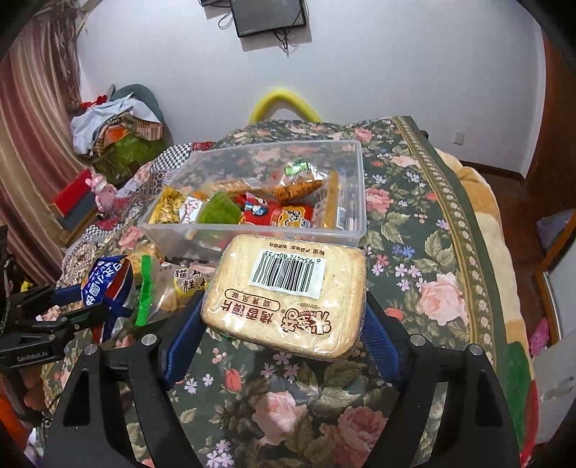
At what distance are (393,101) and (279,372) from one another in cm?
148.4

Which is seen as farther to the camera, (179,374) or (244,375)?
(244,375)

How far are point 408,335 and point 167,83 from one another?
177.4cm

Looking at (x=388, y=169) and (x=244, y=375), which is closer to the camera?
(x=244, y=375)

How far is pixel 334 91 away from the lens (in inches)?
43.49

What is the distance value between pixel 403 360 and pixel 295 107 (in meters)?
1.45

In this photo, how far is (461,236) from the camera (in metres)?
0.20

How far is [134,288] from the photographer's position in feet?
0.58

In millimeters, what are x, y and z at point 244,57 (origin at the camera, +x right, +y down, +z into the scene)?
(-220, -1097, 998)

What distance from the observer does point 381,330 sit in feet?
0.26

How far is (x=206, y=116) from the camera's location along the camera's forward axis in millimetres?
1332

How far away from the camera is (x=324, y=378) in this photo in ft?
0.50

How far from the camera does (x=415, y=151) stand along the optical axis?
0.36 metres

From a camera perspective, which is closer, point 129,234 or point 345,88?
point 129,234

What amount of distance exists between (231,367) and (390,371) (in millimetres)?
148

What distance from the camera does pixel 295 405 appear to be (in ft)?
0.46

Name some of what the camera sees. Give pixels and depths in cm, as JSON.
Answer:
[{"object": "toast pack", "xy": [288, 295], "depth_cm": 9.5}]

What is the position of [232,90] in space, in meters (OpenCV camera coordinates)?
(-0.318, -0.955, 1.179)
